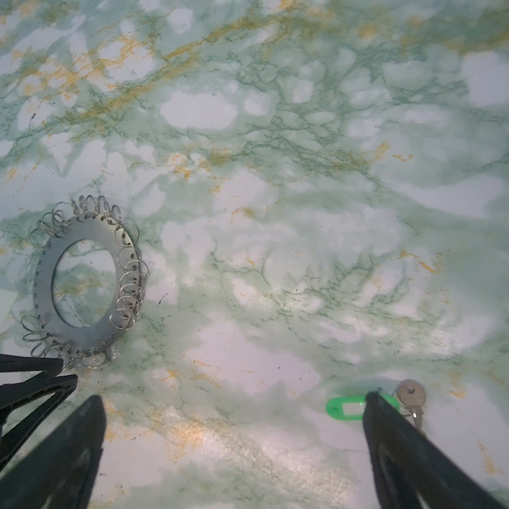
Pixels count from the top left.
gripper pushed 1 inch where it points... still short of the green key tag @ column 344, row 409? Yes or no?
Yes
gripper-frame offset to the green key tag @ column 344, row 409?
Right 3.2 inches, down 3.8 inches, forward 2.8 inches
